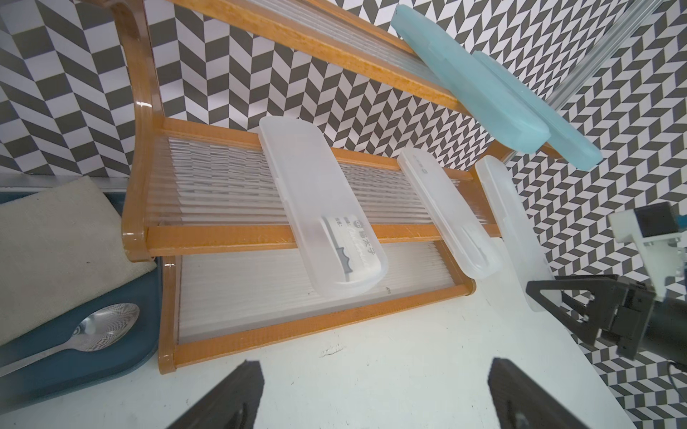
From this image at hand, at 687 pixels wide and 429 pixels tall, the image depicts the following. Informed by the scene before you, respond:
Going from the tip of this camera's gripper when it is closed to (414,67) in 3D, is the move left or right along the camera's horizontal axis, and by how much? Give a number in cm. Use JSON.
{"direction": "right", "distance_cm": 4.7}

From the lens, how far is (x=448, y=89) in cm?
21.5

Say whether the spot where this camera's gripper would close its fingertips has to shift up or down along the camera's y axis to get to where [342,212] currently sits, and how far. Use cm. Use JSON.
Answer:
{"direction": "up", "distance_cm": 6.5}

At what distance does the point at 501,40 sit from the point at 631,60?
13.25 inches

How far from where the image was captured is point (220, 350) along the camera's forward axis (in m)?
0.26

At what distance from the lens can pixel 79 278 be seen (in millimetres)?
248

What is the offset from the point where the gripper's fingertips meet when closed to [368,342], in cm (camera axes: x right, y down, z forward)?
(0.8, 11.0, 26.6)

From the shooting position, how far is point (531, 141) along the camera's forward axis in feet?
0.63

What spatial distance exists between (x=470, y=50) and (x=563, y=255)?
55.4 cm

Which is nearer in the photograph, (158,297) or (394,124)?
(158,297)

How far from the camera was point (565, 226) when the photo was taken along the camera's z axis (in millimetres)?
645

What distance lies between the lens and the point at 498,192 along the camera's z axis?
354mm

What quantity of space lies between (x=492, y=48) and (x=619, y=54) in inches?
13.57

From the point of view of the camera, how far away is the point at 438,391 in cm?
36.4

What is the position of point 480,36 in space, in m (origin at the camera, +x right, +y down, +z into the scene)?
(0.203, -0.312, 0.415)

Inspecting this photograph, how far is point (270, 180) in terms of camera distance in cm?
24.9

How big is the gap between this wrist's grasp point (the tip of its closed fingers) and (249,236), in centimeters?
14.7

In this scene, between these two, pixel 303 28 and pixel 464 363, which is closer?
pixel 303 28

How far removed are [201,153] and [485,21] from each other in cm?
46.9

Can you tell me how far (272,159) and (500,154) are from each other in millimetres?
385

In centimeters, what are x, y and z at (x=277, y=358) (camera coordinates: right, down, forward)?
(-10.6, 15.2, 29.9)

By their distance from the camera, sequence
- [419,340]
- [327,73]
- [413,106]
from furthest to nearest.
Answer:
[413,106] → [419,340] → [327,73]

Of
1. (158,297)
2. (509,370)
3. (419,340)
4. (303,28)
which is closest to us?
(509,370)

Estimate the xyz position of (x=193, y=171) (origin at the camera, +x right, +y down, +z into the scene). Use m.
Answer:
(-0.154, -0.048, 0.217)

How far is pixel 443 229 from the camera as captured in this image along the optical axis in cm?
31.9

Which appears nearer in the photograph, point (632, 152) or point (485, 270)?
point (485, 270)

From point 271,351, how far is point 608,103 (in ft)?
2.75
